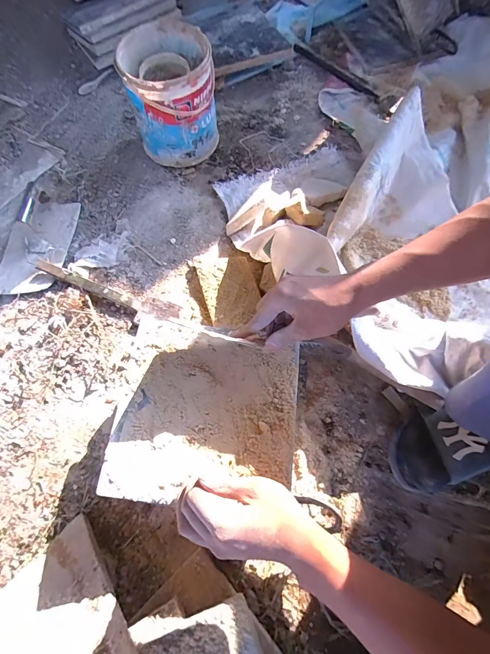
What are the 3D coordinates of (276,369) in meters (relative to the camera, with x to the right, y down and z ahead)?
(0.042, 0.057, 0.448)

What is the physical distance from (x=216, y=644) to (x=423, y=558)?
30.1 centimetres

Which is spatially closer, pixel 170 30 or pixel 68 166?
pixel 170 30

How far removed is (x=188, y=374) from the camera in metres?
0.44

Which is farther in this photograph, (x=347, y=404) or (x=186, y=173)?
(x=186, y=173)

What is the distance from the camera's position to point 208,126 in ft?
2.32

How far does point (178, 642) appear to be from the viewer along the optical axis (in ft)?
1.28

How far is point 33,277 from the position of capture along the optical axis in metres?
0.66

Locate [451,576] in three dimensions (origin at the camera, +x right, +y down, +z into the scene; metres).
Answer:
(0.287, 0.347, 0.465)

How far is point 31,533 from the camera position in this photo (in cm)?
49.9

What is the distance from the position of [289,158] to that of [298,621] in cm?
84.7

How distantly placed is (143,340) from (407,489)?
17.59 inches

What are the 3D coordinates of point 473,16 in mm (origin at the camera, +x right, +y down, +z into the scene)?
(593, -805, 868)

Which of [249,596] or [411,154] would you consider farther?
[411,154]

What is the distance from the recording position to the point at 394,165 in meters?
0.65

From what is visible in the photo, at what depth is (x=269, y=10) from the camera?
0.88m

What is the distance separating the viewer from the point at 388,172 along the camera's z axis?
62.9 centimetres

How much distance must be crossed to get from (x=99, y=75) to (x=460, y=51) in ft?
3.05

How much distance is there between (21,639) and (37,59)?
1277mm

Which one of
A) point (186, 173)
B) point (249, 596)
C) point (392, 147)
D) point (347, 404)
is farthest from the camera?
point (186, 173)

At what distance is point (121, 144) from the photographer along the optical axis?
0.79 meters

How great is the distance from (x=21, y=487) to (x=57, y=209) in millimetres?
552

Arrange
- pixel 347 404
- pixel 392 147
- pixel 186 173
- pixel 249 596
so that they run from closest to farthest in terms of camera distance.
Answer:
pixel 249 596 → pixel 347 404 → pixel 392 147 → pixel 186 173
